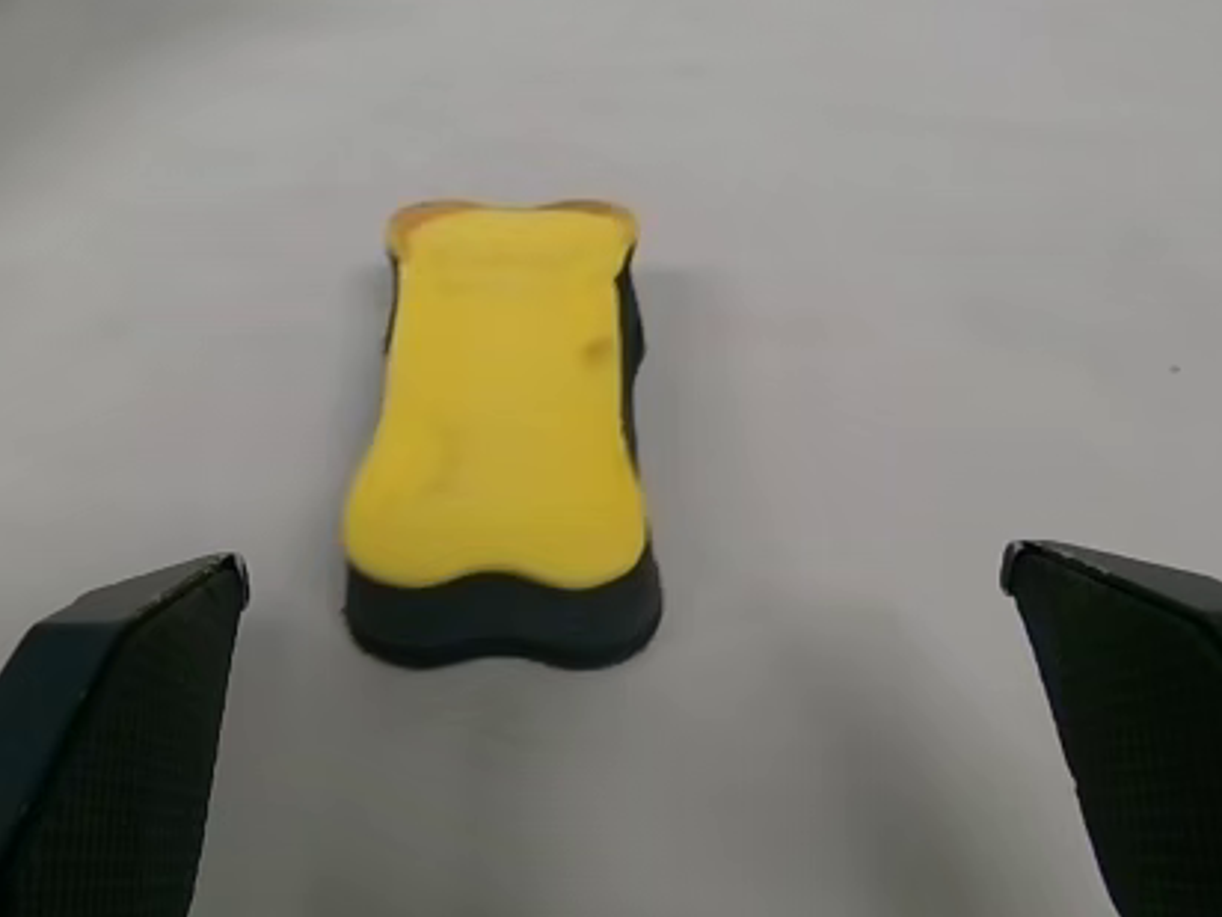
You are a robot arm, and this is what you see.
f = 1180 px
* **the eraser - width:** 0.030 m.
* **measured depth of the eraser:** 0.137 m.
